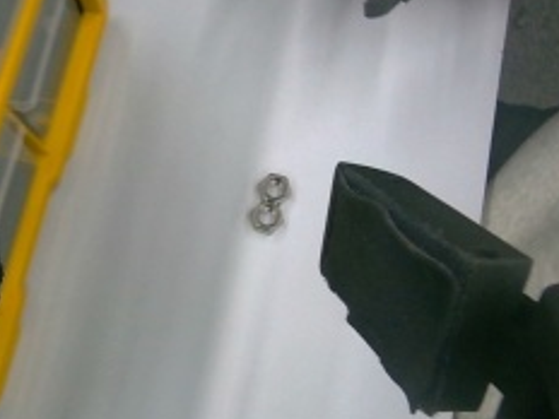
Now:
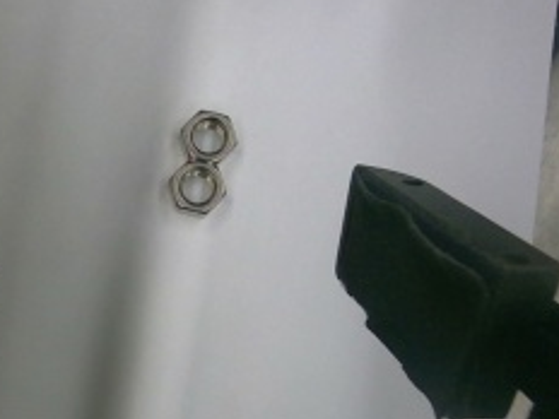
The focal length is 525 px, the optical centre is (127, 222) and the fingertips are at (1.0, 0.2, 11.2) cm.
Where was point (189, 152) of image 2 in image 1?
[262, 197]
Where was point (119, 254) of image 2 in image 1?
[219, 253]
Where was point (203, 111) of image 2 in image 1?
[272, 174]
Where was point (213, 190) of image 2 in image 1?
[276, 218]
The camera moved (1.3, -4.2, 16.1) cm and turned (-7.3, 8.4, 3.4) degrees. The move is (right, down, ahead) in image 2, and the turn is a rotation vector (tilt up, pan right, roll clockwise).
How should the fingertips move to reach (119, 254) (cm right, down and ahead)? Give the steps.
In image 1: (219, 253)
Lens distortion: small
With the camera's turn undone = (219, 253) rotated by (7.3, -8.4, -3.4) degrees = (141, 183)
Shift in y = 183 - 254 = -71 px
Pixels from centre = 183 - 222 = -39 px
Depth = (focal length · move down - pixels from centre · move ahead) / shift = (525 · (-4.2) - (-39) · 16.1) / (-71) = (-2205 - (-627.9)) / (-71) = -1577.1 / (-71) = 22.2 cm
Right of the camera = (x - centre x) · depth / focal length = (119 - 127) · 22.2 / 525 = -0.3 cm
Down from the camera = (y - centre y) · depth / focal length = (254 - 222) · 22.2 / 525 = 1.4 cm
From the fingertips = (right, down, depth) - fingertips = (-0.3, 1.4, 22.2) - (1.0, 0.2, 11.2) = (-1.3, 1.2, 11.0) cm
Is that point where the fingertips would close? no
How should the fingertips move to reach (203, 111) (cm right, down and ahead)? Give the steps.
In image 1: (272, 174)
Lens distortion: small
With the camera's turn undone = (272, 174) rotated by (7.3, -8.4, -3.4) degrees = (189, 101)
Shift in x = 189 - 203 = -14 px
Pixels from centre = 189 - 127 = 62 px
Depth = (focal length · move right - pixels from centre · move ahead) / shift = (525 · 1.3 - 62 · 16.1) / (-14) = (682.5 - 998.2) / (-14) = -315.7 / (-14) = 22.6 cm
Right of the camera = (x - centre x) · depth / focal length = (203 - 127) · 22.6 / 525 = 3.3 cm
Down from the camera = (y - centre y) · depth / focal length = (111 - 222) · 22.6 / 525 = -4.8 cm
From the fingertips = (right, down, depth) - fingertips = (3.3, -4.8, 22.6) - (1.0, 0.2, 11.2) = (2.3, -5.0, 11.4) cm
Is that point where the fingertips would close? no
